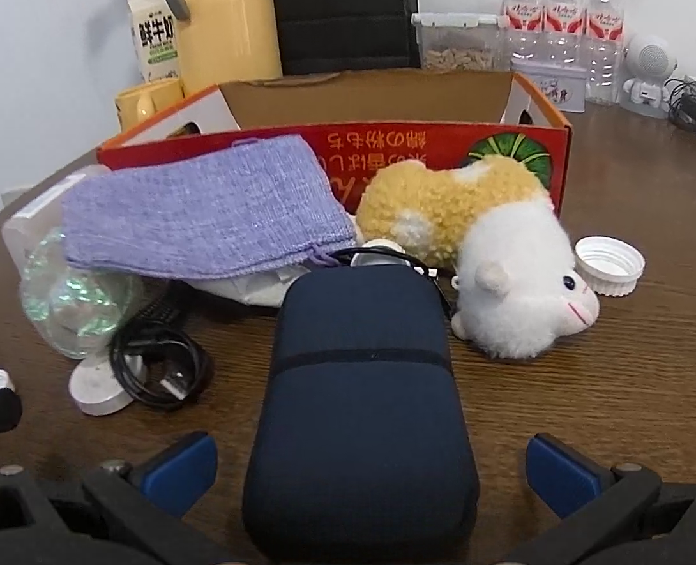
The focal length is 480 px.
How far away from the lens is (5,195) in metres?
1.146

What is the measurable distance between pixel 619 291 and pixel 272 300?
18.1 cm

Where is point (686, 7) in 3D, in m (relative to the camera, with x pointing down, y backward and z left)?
(-0.456, -0.516, -0.522)

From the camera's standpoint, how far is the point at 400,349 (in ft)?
0.553

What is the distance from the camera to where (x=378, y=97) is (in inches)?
18.63

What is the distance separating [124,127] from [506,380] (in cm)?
58.7

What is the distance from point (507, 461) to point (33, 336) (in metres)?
0.274

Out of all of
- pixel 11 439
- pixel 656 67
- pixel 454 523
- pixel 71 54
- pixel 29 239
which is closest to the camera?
pixel 454 523

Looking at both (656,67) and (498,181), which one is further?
(656,67)

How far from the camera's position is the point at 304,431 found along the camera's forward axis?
14.3 cm

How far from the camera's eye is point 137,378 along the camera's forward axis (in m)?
0.193

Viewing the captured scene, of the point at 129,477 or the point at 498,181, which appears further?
the point at 498,181

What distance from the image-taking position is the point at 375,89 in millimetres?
469

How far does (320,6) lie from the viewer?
607 mm

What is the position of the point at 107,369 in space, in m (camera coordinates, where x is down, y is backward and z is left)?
(0.039, -0.201, 0.114)

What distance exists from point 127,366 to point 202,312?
0.065m

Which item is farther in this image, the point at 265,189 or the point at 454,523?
the point at 265,189

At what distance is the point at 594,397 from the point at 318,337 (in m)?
0.116

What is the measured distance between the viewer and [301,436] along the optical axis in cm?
14.3

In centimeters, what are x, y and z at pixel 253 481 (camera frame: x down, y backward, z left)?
(6.0, -13.4, 2.9)

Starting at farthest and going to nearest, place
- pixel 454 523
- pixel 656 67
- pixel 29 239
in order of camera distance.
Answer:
1. pixel 656 67
2. pixel 29 239
3. pixel 454 523

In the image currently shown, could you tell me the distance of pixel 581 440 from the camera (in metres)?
0.156

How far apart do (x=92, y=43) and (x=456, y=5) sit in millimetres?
742
